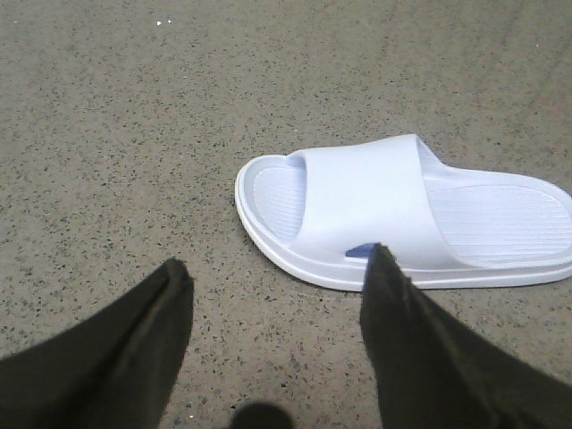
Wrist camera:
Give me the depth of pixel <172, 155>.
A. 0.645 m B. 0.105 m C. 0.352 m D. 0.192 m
C.
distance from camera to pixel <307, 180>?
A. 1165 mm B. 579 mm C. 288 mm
C.
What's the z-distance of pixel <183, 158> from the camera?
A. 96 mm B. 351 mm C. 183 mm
B.
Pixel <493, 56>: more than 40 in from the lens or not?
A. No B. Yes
A.
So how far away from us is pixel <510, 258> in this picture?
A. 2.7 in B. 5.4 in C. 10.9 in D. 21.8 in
C.
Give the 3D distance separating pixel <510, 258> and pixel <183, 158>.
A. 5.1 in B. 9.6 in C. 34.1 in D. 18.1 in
B.
